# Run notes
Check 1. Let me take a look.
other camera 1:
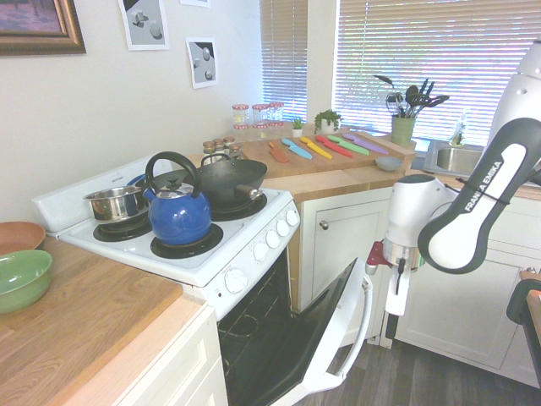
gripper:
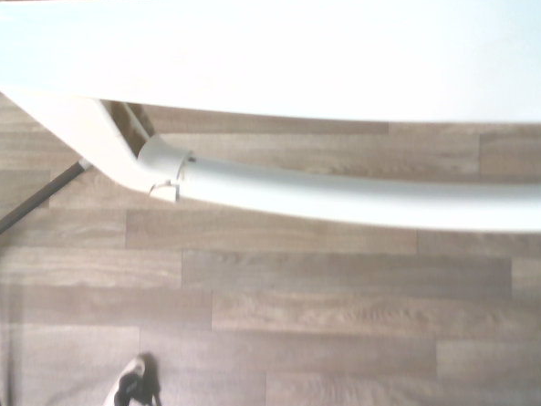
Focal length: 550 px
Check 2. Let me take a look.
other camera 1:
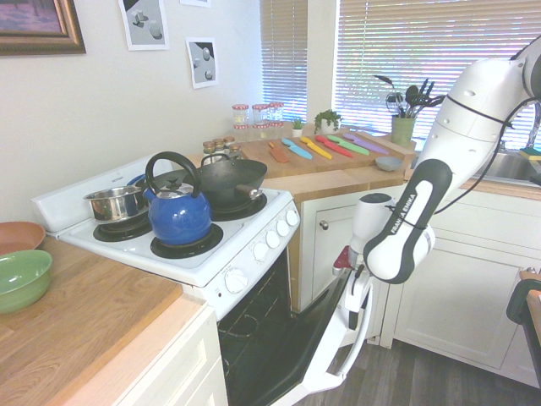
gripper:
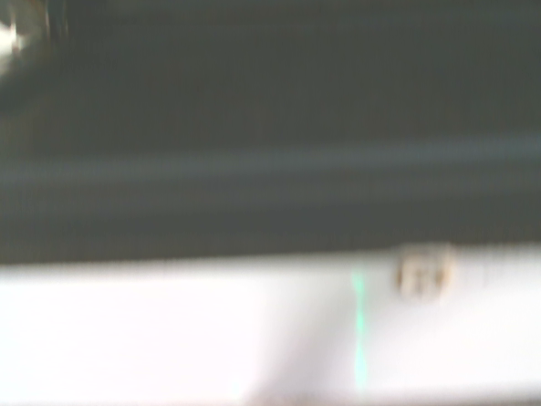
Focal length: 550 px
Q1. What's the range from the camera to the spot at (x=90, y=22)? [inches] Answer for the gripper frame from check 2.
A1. 20 inches

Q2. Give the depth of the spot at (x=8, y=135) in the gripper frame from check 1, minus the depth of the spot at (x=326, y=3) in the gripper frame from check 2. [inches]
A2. 19 inches

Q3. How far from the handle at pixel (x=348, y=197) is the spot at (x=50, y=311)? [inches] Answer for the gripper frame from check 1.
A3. 33 inches

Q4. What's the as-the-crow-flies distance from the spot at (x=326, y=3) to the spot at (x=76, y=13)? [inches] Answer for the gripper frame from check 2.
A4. 9 inches

